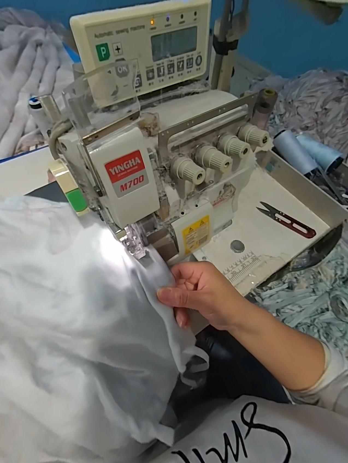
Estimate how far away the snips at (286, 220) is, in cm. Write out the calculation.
Endpoints: (257, 206), (313, 237)
True span: about 13.1 cm
Span in the image = sqrt((313 - 257)^2 + (237 - 206)^2) = 64 px
Focal length: about 210 px
Depth = focal length * true span / span in the image = 210 * 13.1 / 64 = 43.0 cm
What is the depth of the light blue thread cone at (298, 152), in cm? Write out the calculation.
Endpoints: (278, 133), (309, 173)
True span: about 10.6 cm
Span in the image = sqrt((309 - 278)^2 + (173 - 133)^2) = 51 px
Depth = focal length * true span / span in the image = 210 * 10.6 / 51 = 43.6 cm
